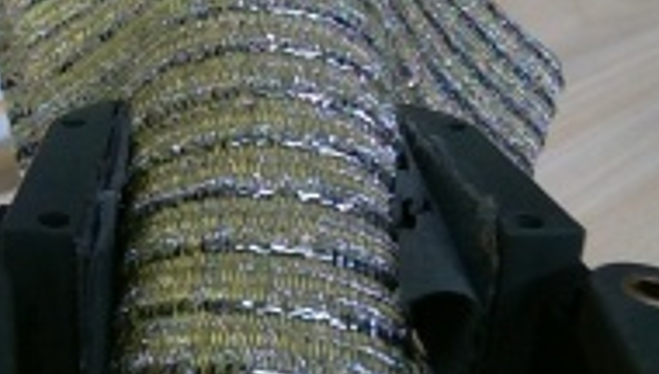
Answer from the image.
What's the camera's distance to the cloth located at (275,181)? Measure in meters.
I'd estimate 0.085 meters.

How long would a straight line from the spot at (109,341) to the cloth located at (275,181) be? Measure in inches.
Close to 1.0 inches.

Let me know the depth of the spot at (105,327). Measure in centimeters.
Around 7.8 centimeters.

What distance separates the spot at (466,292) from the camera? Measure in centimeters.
I'd estimate 8.3 centimeters.

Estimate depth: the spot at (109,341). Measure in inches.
It's roughly 3.1 inches from the lens.

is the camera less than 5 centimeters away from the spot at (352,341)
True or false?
False.

